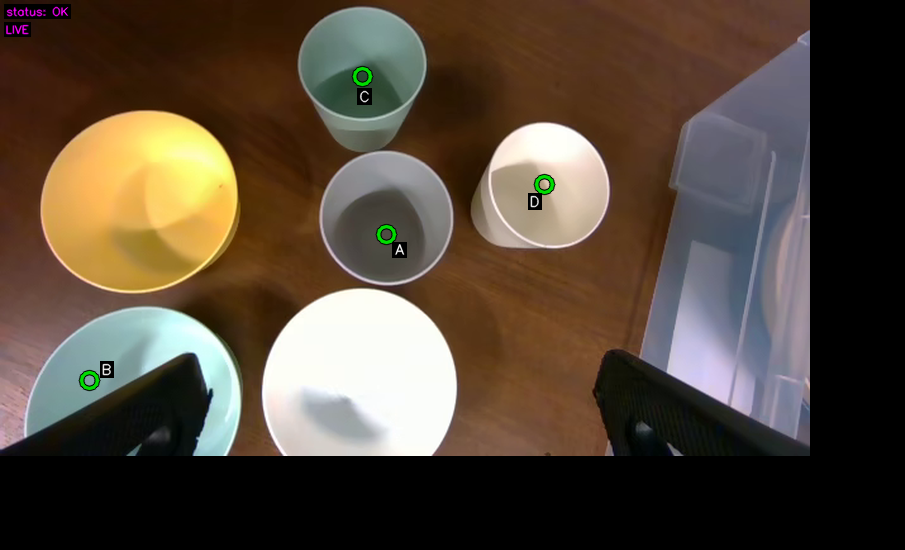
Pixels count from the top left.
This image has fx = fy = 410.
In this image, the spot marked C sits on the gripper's left.
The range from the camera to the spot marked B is 26.5cm.
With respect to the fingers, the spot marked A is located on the left.
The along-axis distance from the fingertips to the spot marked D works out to 22.2cm.
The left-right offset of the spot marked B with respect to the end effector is 20.6cm to the left.
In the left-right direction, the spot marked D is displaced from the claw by 10.4cm to the right.
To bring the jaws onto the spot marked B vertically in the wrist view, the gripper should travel 13.3cm down.
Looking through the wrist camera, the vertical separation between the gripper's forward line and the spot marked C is 3.9cm up.
